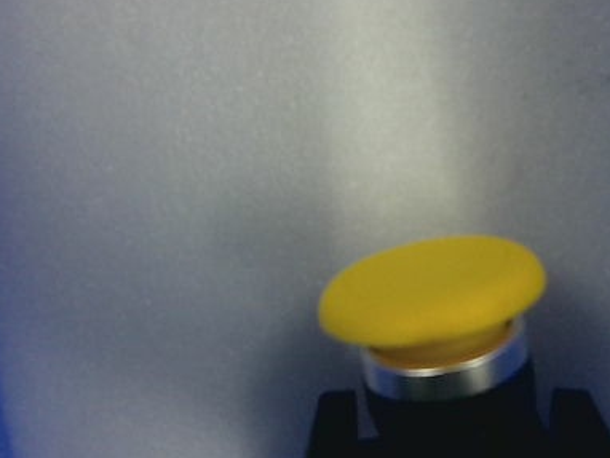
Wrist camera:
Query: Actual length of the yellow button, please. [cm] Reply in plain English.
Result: At its longest, the yellow button measures roughly 4.0 cm.
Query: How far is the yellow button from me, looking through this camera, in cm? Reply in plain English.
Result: The estimated depth of the yellow button from the camera is 12.3 cm.
